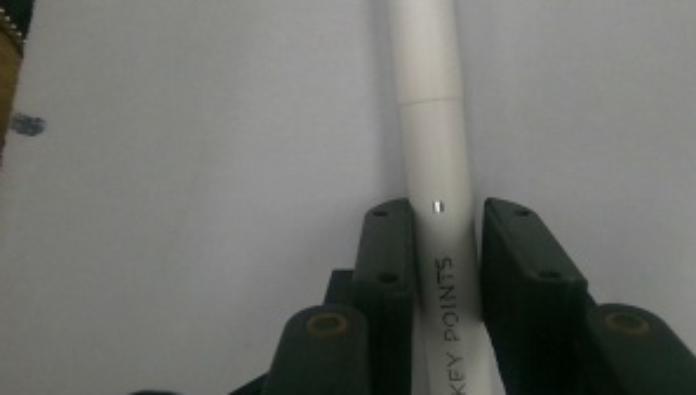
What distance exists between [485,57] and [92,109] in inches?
3.17

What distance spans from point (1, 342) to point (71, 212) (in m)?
0.031

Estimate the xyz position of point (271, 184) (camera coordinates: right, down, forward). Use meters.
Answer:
(-0.016, -0.003, 0.108)

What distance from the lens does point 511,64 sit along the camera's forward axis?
0.106m

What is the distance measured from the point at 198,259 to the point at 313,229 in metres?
0.025

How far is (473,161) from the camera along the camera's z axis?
108mm

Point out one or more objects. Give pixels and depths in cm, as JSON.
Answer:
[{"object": "white marker", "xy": [429, 78], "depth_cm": 8.3}]

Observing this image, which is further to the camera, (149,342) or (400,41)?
(149,342)

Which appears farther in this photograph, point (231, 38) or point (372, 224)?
point (231, 38)

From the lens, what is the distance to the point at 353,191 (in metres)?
0.108

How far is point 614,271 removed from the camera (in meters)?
0.110

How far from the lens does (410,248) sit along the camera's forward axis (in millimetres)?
79

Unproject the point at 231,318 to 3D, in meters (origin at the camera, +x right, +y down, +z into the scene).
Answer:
(-0.025, 0.026, 0.111)

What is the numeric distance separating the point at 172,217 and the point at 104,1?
4.4 centimetres

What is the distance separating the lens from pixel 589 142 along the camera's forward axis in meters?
0.107

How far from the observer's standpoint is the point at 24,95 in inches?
4.22

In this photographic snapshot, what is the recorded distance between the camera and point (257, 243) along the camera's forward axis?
109 mm
